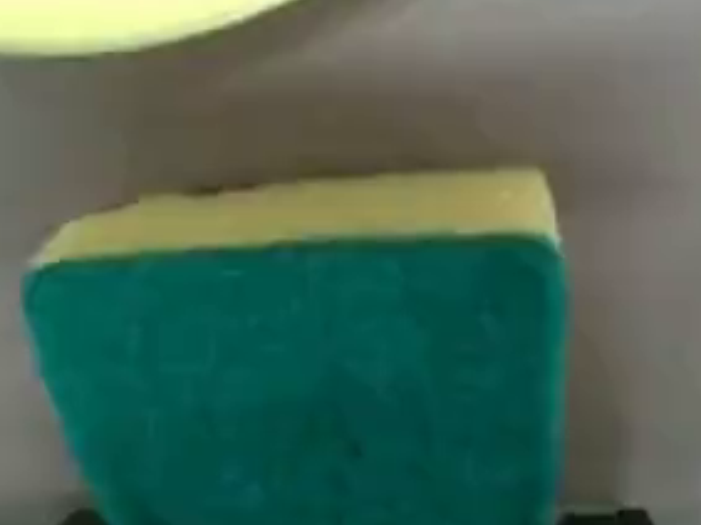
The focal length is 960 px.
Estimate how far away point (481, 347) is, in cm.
11.4
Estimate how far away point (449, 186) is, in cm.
13.3
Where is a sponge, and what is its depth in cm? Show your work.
Pixel: (303, 377)
Endpoints: (103, 510), (556, 492)
Span in pixels = sqrt((556 - 103)**2 + (510 - 492)**2) = 453 px
True span ~ 5.8 cm
Distance = focal length * true span / span in pixels = 960 * 5.8 / 453 = 12.3 cm
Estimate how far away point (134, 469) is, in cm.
12.0
